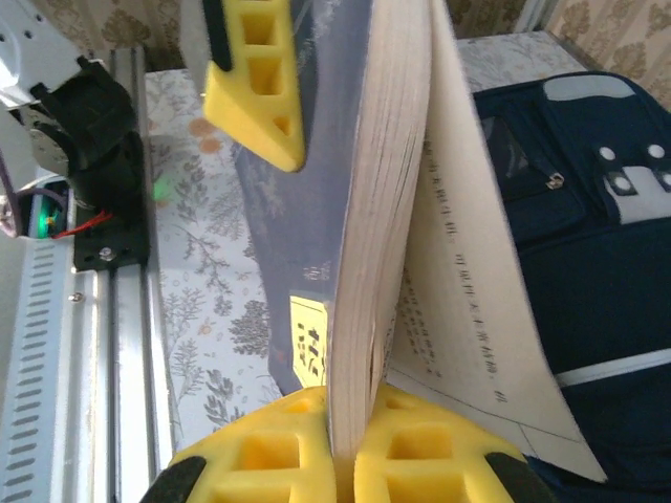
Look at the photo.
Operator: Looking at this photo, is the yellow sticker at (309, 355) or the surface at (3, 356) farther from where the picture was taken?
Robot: I'd go with the surface at (3, 356).
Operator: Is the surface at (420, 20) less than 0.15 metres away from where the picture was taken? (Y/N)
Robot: Y
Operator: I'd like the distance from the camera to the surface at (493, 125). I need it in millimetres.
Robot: It's roughly 420 millimetres from the lens.
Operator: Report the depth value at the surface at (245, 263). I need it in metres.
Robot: 0.426 metres from the camera.
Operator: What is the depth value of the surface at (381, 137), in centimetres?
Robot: Roughly 6.8 centimetres from the viewpoint.
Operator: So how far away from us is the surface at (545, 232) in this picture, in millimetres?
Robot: Somewhere near 345 millimetres.
